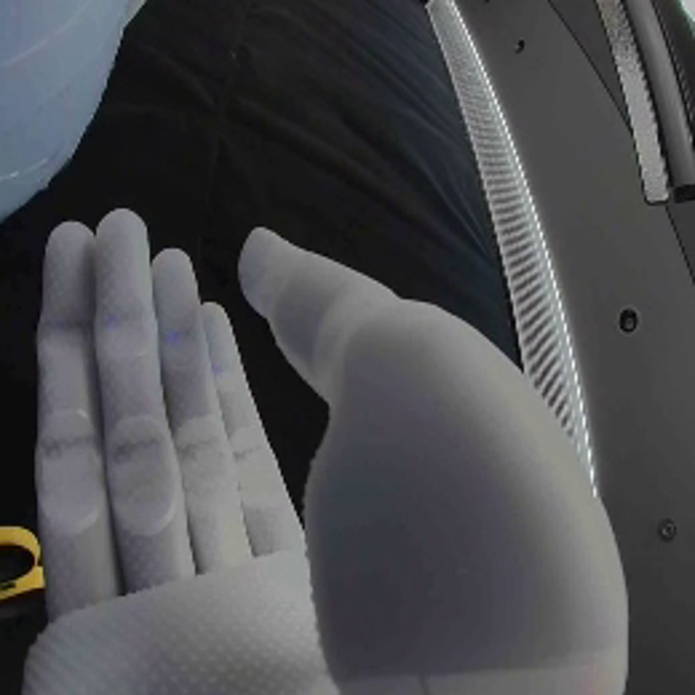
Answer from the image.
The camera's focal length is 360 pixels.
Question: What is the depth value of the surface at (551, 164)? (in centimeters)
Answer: 148.6 centimeters, roughly.

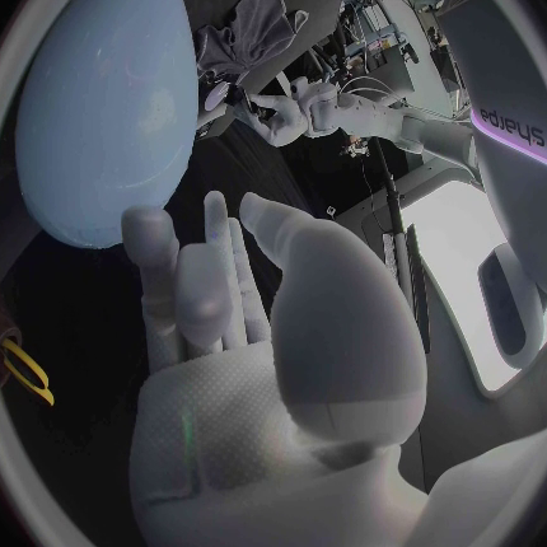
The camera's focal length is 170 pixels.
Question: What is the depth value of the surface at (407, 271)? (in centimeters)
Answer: 47.7 centimeters, roughly.

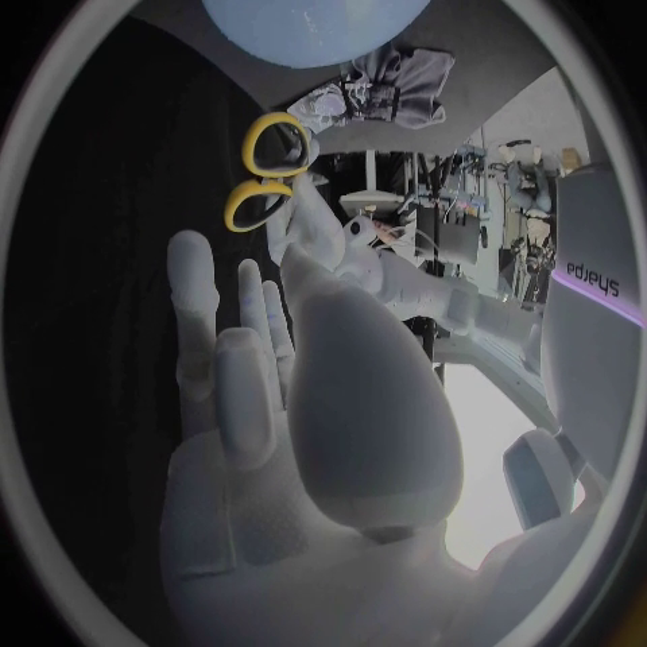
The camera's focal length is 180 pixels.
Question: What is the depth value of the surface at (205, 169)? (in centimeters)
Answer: 52.3 centimeters, roughly.

